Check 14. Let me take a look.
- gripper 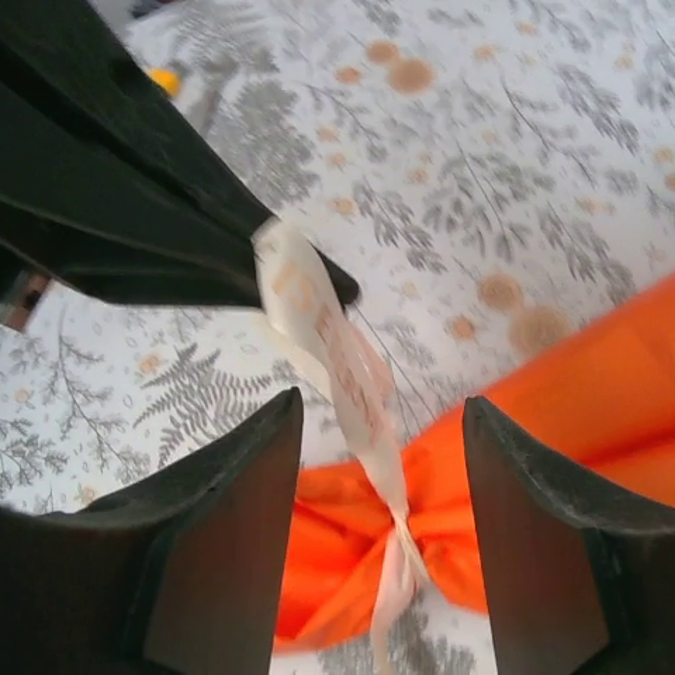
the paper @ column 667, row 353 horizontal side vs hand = right
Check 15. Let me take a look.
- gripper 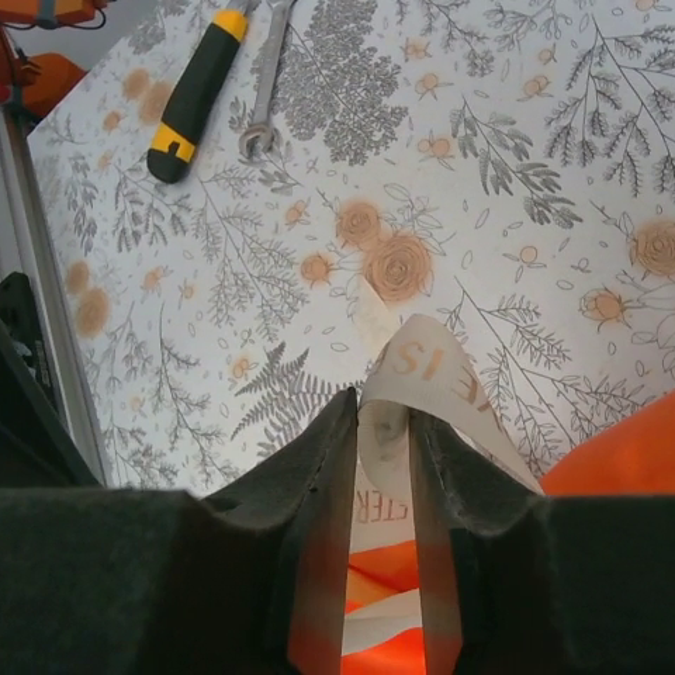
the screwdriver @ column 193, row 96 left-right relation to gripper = left
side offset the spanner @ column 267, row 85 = left 8.8 cm
